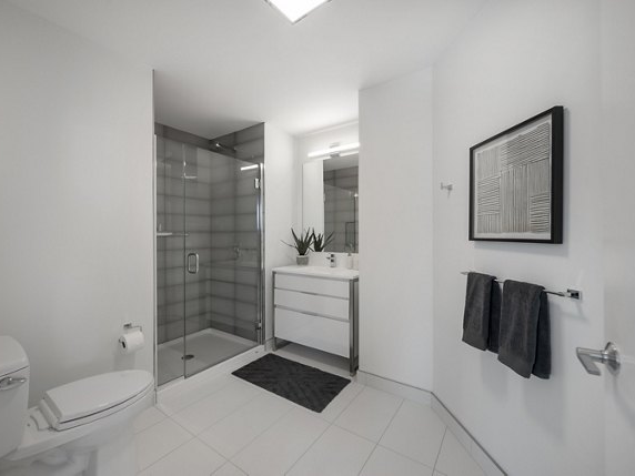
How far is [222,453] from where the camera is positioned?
150cm

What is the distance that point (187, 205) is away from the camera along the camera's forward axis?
8.39 feet

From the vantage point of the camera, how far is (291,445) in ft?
5.12

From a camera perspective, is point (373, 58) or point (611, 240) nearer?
point (611, 240)

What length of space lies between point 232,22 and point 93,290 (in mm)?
1823

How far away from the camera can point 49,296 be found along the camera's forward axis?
1.47m

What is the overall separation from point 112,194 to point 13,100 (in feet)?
1.98

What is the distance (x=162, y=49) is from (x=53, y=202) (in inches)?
45.9

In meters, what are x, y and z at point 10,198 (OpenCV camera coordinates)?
(-1.58, -0.20, 1.34)

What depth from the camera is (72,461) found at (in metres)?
1.20

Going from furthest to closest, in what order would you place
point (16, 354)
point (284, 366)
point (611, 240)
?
point (284, 366) > point (16, 354) > point (611, 240)

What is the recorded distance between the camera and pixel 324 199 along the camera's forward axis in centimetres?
295

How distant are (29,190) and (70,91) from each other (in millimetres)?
631

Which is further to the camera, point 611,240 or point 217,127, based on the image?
point 217,127

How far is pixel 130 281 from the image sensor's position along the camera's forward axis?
1.80 meters

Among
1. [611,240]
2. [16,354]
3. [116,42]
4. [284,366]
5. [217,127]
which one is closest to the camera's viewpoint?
[611,240]

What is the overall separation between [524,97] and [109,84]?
7.77ft

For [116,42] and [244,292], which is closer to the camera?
[116,42]

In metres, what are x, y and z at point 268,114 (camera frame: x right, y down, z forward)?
(-0.50, -1.26, 2.67)

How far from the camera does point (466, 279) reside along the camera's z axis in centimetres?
155

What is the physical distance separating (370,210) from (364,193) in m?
0.15

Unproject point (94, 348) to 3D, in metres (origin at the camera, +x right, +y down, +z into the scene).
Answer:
(-1.40, 0.70, 1.64)

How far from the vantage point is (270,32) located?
5.21ft
